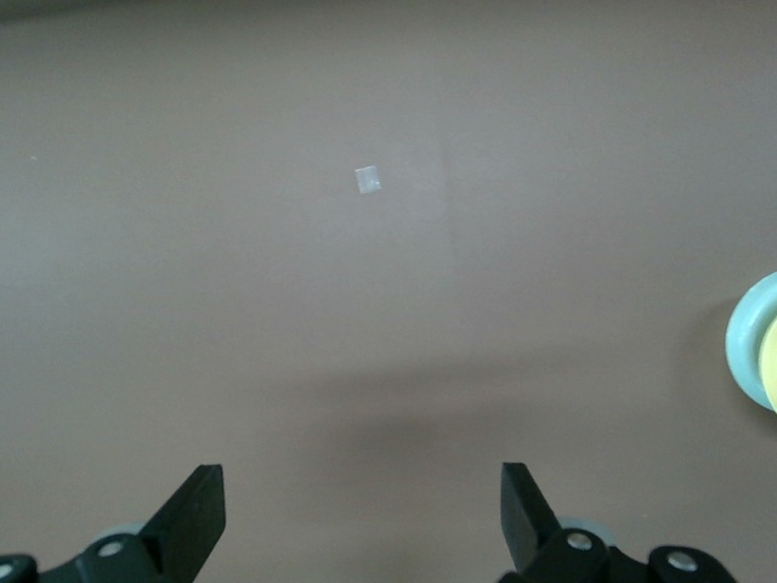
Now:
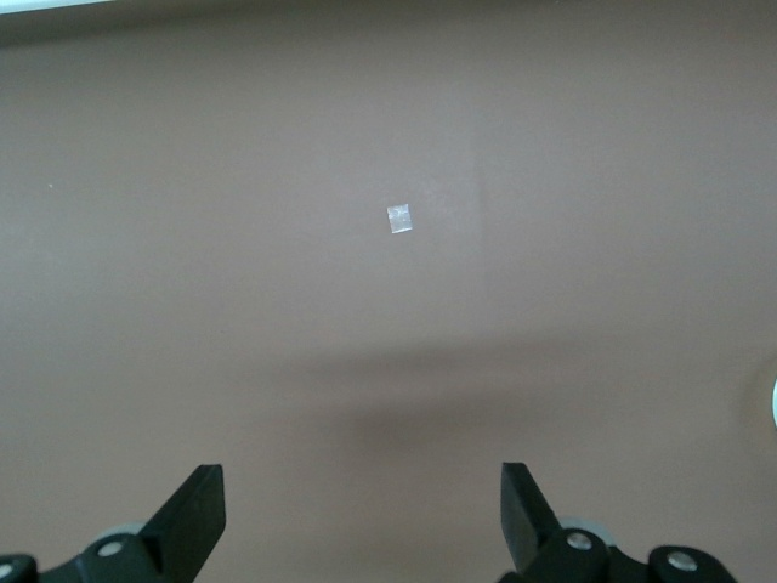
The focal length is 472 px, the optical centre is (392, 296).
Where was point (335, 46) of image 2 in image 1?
[302, 17]
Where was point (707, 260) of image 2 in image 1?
[660, 210]
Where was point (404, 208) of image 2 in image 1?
[372, 169]
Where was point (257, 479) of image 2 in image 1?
[240, 433]
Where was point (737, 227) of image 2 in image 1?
[687, 178]
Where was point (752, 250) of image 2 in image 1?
[702, 200]
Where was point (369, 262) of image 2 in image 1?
[340, 222]
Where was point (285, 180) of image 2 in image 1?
[258, 146]
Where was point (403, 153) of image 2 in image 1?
[369, 117]
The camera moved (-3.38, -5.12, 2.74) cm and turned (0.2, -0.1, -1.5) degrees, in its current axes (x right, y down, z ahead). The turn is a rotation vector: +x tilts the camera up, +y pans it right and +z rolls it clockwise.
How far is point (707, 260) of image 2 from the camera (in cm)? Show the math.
Same point in image 1: (660, 210)
Lens distortion: small
With the camera's turn undone = (660, 210) rotated by (-0.2, 0.1, 1.5) degrees = (663, 219)
Disparity in x = 663 - 707 = -44 px
Pixels from centre = 663 - 392 = 271 px
Depth = (focal length * move right - pixels from centre * move ahead) / disparity = (472 * (-3.38) - 271 * 2.74) / (-44) = (-1595.36 - 742.54) / (-44) = -2337.9 / (-44) = 53.1 cm
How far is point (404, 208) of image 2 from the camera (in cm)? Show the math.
Same point in image 1: (372, 169)
Lens distortion: small
With the camera's turn undone = (372, 169) rotated by (-0.2, 0.1, 1.5) degrees = (376, 170)
Disparity in y = 170 - 208 = -38 px
Pixels from centre = 170 - 296 = -126 px
Depth = (focal length * move down - pixels from centre * move ahead) / disparity = (472 * (-5.12) - (-126) * 2.74) / (-38) = (-2416.64 - (-345.24)) / (-38) = -2071.4 / (-38) = 54.5 cm
